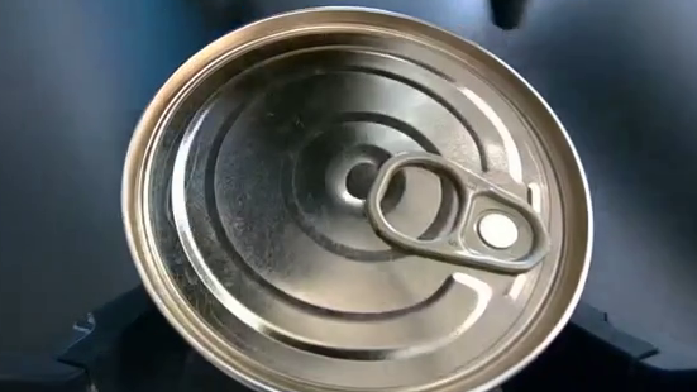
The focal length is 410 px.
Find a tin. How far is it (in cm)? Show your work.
Pixel: (357, 204)
Opposite edges: (128, 155), (587, 270)
Size in the image = √((587 - 128)² + (270 - 155)²) = 473 px
Physical size ≈ 9.2 cm
Depth = focal length · physical size / size in the image = 410 · 9.2 / 473 = 8.0 cm
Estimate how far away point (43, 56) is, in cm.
17.5
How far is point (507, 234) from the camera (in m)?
0.08
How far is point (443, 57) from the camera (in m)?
0.10
